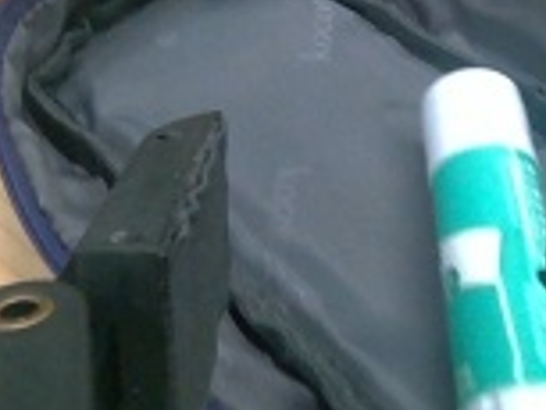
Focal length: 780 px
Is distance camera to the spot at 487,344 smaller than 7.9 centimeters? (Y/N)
N

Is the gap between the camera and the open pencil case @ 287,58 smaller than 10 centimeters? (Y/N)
N

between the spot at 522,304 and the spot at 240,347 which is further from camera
the spot at 240,347

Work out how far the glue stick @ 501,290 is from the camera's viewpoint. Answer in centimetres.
about 15.1 centimeters

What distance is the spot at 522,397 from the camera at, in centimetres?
about 13.9 centimeters

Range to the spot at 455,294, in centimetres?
about 16.1 centimeters

